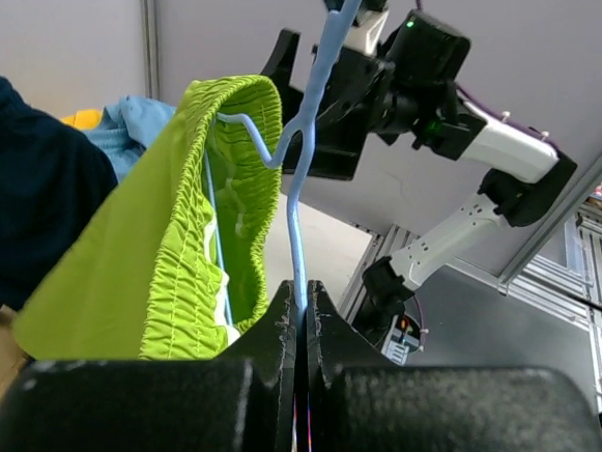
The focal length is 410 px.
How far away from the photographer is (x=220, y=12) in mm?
925

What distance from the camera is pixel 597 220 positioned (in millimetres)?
1234

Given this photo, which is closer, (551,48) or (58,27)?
(551,48)

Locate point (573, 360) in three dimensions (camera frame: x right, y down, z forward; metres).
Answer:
(0.582, 0.286, 0.834)

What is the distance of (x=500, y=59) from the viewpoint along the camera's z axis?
730mm

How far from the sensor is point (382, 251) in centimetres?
95.4

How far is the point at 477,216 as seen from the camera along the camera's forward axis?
1.988ft

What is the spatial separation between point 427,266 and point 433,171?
0.328 m

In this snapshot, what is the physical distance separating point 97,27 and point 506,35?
0.829 m

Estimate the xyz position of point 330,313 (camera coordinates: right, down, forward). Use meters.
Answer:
(0.008, 0.023, 0.105)

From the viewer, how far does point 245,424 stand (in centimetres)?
3.6

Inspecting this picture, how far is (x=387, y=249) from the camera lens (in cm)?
96.4

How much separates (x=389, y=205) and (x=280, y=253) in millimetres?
315

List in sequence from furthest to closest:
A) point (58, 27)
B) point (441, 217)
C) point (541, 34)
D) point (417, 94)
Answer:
1. point (441, 217)
2. point (58, 27)
3. point (541, 34)
4. point (417, 94)

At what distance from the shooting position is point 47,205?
433mm

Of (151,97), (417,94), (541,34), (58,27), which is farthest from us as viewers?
(151,97)

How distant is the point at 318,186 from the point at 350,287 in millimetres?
328

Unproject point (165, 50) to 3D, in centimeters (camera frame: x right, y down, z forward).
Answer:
(-34.7, -44.9, 104.0)

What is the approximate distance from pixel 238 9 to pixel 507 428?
101.4 cm

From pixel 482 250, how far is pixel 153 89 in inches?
37.60

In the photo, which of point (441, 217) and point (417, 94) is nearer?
point (417, 94)

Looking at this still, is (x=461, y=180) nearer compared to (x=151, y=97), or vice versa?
(x=461, y=180)

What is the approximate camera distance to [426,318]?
83.4cm
